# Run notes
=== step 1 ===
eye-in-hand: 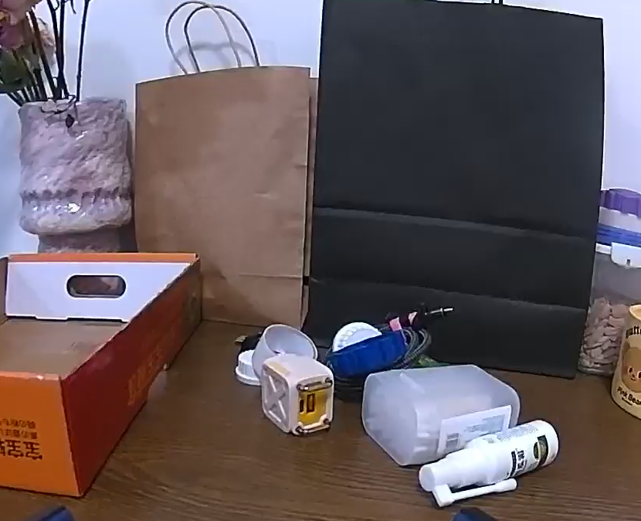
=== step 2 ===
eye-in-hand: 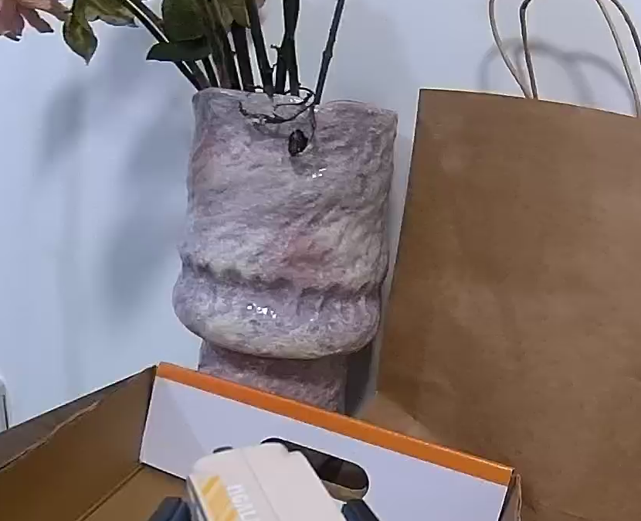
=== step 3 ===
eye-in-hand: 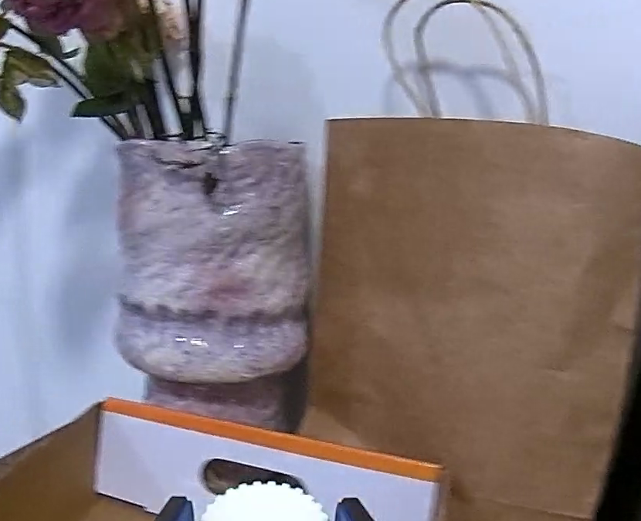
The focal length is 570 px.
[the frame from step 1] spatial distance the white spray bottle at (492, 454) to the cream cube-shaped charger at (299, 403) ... 12.5 cm
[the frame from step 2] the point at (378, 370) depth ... 38.6 cm
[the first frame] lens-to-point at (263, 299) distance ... 58.2 cm
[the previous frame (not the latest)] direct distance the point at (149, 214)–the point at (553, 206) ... 37.4 cm
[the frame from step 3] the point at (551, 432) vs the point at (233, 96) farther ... the point at (233, 96)
